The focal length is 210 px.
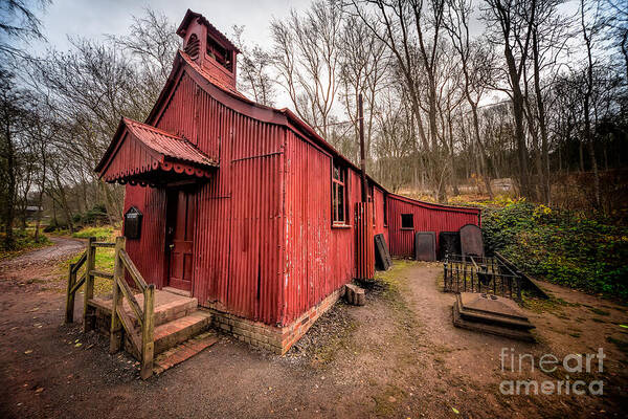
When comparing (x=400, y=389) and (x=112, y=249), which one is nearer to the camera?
(x=400, y=389)

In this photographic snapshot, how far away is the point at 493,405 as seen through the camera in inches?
105

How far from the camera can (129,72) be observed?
1300cm

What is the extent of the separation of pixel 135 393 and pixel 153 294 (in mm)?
1214

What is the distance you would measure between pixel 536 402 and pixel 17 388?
6.80 m

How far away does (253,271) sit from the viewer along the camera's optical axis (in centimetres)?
396

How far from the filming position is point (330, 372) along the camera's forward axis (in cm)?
332

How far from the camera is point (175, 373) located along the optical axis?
10.5 ft

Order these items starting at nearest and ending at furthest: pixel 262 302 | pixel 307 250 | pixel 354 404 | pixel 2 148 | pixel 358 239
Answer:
1. pixel 354 404
2. pixel 262 302
3. pixel 307 250
4. pixel 358 239
5. pixel 2 148

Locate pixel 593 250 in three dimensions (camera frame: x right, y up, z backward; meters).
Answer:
(10.45, -1.54, -7.98)

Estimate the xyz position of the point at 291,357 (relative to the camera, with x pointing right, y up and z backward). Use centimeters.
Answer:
(-38, -251, -362)

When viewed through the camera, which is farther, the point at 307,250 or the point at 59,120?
the point at 59,120

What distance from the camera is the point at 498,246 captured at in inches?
416

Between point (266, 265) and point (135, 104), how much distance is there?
53.1 ft

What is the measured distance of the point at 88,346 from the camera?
152 inches

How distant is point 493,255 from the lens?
10.5 meters

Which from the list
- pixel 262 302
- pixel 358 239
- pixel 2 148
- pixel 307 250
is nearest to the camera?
pixel 262 302

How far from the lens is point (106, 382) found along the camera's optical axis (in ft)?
9.91

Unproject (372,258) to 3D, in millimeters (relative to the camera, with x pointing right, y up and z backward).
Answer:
(2081, -1743, -7664)

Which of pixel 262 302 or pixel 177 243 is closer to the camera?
pixel 262 302

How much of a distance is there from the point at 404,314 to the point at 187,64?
814 centimetres

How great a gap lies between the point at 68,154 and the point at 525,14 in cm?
3250

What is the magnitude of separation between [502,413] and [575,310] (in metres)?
5.16
